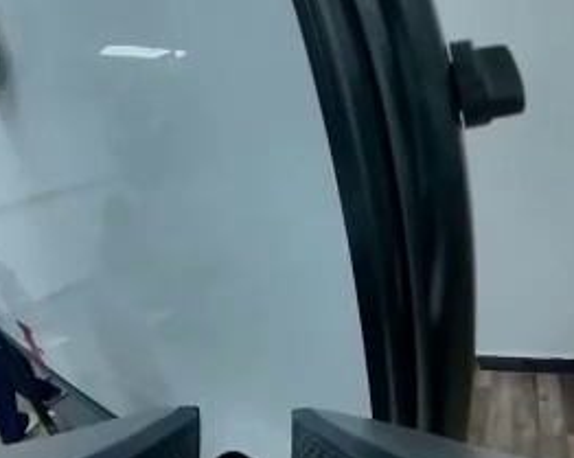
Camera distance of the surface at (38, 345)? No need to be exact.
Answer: 18 inches
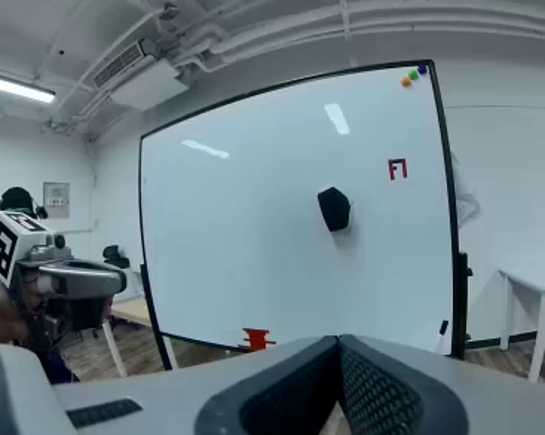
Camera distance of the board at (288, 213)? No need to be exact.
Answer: 27 inches
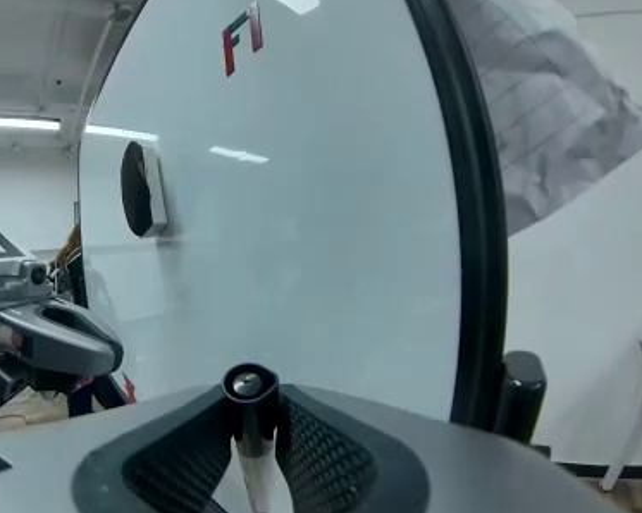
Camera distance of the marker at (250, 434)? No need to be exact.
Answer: 4 inches
